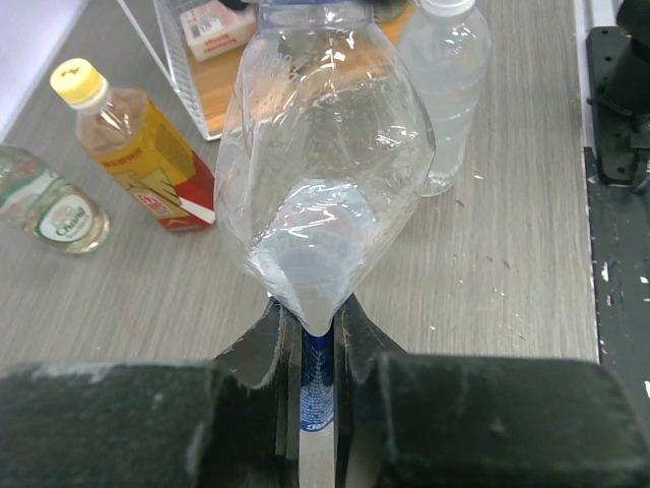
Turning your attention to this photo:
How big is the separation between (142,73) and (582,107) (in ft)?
1.767

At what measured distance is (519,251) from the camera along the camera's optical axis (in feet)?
1.162

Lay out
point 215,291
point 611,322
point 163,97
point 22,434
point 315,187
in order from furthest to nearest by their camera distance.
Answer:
point 163,97 → point 215,291 → point 611,322 → point 315,187 → point 22,434

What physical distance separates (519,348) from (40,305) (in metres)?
0.464

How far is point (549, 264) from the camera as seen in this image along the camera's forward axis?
0.345m

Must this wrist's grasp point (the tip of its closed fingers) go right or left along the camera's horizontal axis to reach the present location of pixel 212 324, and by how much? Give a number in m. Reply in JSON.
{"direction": "left", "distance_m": 0.102}

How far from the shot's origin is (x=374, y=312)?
13.87 inches

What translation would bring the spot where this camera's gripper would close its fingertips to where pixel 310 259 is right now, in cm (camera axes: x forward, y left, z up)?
(-5.3, 0.0, 1.5)

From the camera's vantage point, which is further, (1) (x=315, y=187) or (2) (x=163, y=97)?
(2) (x=163, y=97)

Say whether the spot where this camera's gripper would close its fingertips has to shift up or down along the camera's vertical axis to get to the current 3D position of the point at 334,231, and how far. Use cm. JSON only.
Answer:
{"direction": "up", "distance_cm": 2.2}

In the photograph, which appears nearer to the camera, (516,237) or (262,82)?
(262,82)

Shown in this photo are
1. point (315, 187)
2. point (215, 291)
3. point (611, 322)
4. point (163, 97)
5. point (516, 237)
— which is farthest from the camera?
point (163, 97)

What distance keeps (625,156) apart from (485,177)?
125 millimetres

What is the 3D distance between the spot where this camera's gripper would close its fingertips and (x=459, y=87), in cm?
19.6

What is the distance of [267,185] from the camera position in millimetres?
98

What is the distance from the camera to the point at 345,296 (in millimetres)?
105

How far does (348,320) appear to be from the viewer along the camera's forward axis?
0.105 meters

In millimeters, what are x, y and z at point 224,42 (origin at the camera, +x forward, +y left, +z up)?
(497, 127, 256)

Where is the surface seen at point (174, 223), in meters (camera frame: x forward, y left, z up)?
(0.392, 0.150, 0.023)

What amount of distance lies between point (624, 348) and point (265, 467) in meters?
0.345

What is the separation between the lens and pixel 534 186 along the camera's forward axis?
37.8 cm

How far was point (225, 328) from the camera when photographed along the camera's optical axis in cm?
36.8

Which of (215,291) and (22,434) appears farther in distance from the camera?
(215,291)

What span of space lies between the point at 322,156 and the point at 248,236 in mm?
27

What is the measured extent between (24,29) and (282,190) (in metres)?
0.701

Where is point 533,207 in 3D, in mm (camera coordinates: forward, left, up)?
(369, -194, 36)

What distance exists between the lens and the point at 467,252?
0.361m
